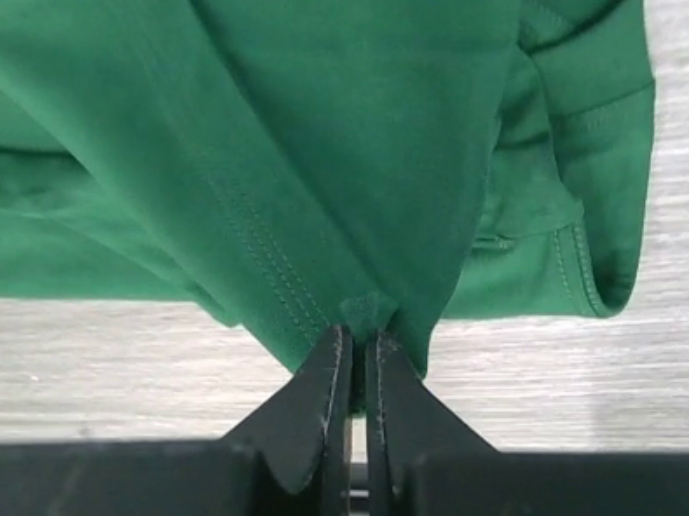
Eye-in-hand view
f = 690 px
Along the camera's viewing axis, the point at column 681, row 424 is 28.5 centimetres out.
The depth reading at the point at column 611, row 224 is 23.5 centimetres.
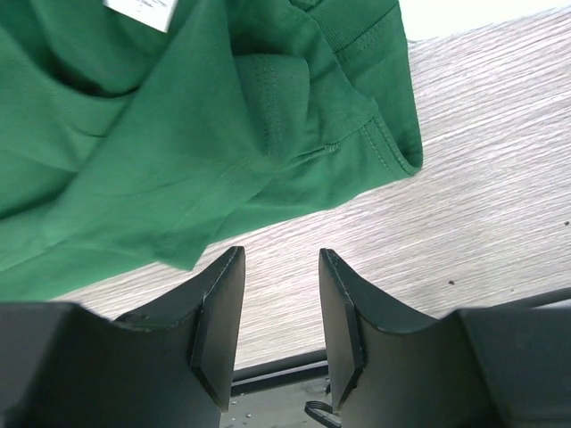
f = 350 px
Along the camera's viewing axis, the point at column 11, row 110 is 15.7 centimetres out.
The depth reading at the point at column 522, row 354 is 3.2 centimetres.
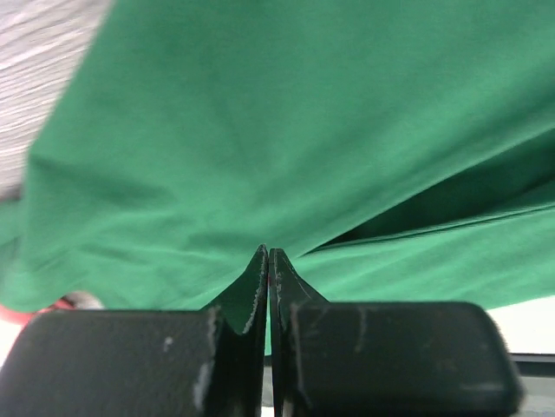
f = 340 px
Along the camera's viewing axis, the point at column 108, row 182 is 15.8 centimetres out.
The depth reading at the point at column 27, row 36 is 13.6 centimetres.
